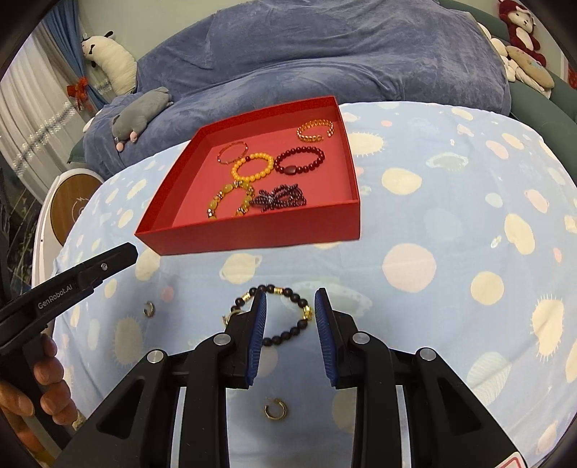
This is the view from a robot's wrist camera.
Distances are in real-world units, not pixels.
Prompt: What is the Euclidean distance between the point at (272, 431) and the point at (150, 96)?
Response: The distance from the point at (272, 431) to the point at (150, 96) is 1.479 m.

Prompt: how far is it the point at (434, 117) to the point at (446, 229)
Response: A string stretched from the point at (434, 117) to the point at (446, 229) would measure 0.250 m.

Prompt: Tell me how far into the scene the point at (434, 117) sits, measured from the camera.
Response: The camera's distance to the point at (434, 117) comes out to 0.281 m.

